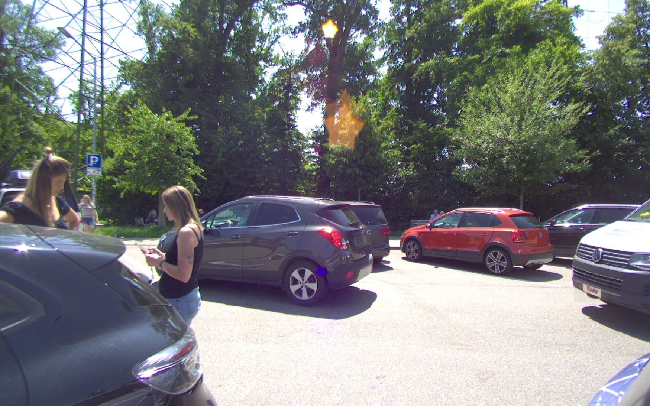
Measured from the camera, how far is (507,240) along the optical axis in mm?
8209

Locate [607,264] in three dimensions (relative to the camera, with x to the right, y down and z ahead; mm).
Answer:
(3680, 773, 4886)

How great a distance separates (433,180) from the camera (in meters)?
26.9

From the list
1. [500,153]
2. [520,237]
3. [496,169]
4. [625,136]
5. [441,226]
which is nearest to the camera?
[520,237]

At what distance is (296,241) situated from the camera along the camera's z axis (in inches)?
221

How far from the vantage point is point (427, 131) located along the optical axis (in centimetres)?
2527

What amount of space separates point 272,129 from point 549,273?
22033 mm

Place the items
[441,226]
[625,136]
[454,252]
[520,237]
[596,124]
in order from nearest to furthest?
[520,237] → [454,252] → [441,226] → [625,136] → [596,124]

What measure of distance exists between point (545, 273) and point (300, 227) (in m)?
6.20

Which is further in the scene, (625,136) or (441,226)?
(625,136)

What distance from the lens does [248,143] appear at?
28343 millimetres

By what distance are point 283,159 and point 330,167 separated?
10054 mm

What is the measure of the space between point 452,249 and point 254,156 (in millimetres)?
20014

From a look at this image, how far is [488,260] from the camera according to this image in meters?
8.54

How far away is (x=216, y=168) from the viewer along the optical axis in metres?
26.5

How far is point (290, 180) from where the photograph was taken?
27.3 meters

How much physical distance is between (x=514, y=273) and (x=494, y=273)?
43 centimetres

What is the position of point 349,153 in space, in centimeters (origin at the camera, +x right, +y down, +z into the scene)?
(117, -231, 1800)

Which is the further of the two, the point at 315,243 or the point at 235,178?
the point at 235,178

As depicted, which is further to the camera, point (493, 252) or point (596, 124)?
point (596, 124)

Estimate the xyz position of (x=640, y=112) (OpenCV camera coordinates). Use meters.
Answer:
(19.79, -5.48, 23.66)

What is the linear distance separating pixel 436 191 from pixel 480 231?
16.9m

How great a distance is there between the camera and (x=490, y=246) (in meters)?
8.70
